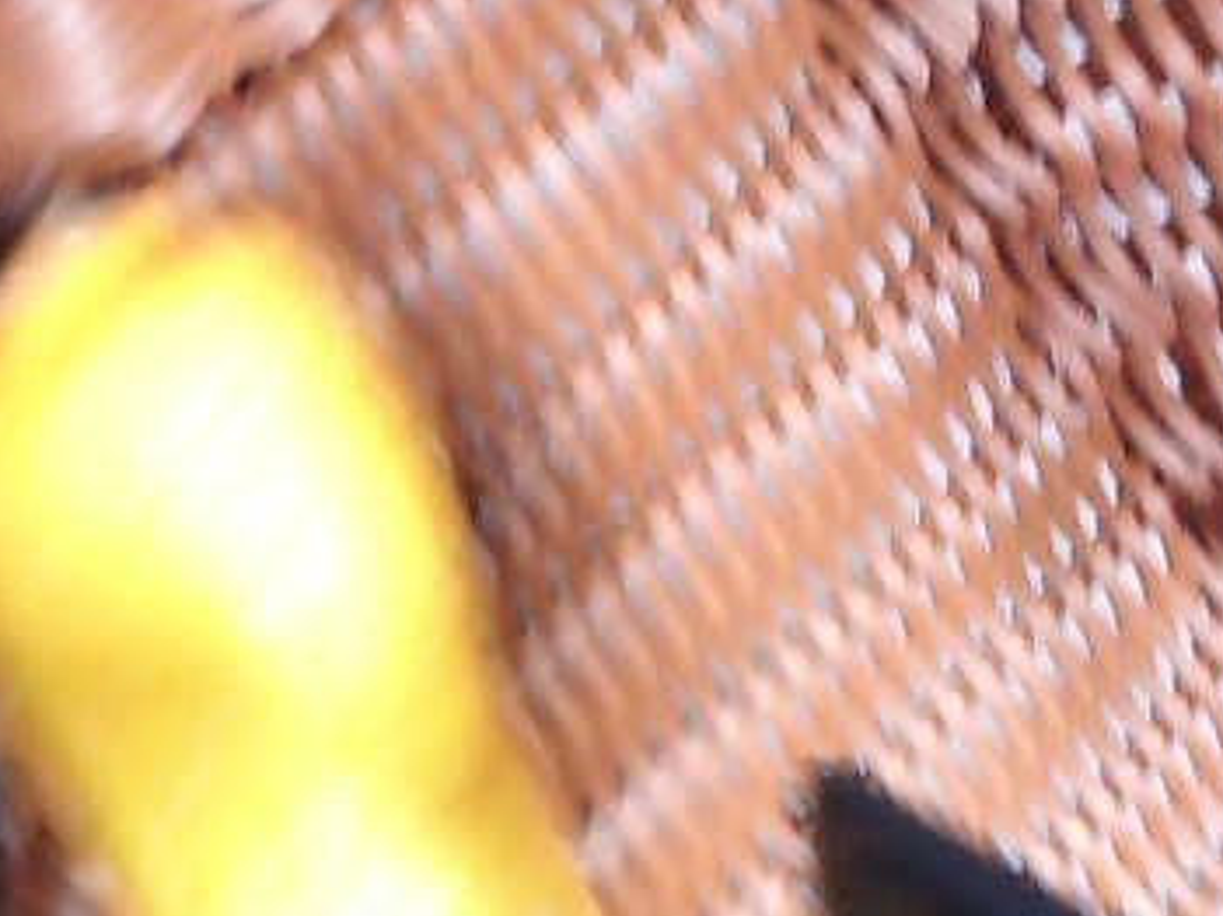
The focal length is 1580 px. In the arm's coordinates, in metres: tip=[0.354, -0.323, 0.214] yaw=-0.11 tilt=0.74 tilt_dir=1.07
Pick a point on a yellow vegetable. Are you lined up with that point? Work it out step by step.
Yellow vegetable: at (270, 812)
Spot straight below the gripper: (190, 892)
Gap right in the picture ≈ 0.009 m
Gap up in the picture ≈ 0.010 m
Picture right, in the arm's axes = (cos(yaw), sin(yaw)) = (cos(-0.11), sin(-0.11)) = (0.994, -0.110)
Picture up, in the arm's axes = (-sin(yaw), cos(yaw)) = (0.110, 0.994)
Move = gap right × picture right + gap up × picture up = 0.009 × (0.994, -0.110) + 0.010 × (0.110, 0.994) = (0.010, 0.009) m
Target = tip + move = (0.354, -0.323) + (0.010, 0.009) = (0.364, -0.314) m
Distance to move = √(0.010² + 0.009²) = 0.013 m
Lined up (within 0.02 m)? 0.013 < 0.02, so yes
